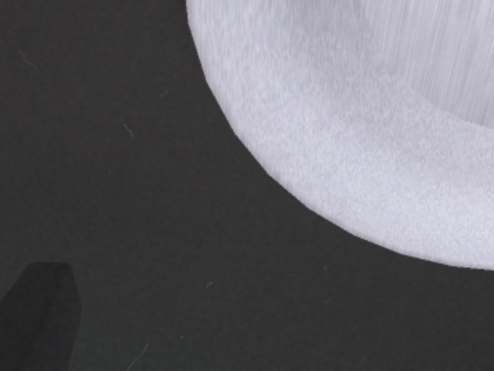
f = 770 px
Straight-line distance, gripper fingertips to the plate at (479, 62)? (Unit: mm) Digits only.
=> 155
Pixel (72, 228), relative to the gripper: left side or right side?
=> left
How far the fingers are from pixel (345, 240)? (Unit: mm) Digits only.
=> 197
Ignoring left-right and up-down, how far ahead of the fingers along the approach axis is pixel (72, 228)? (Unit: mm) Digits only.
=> 143
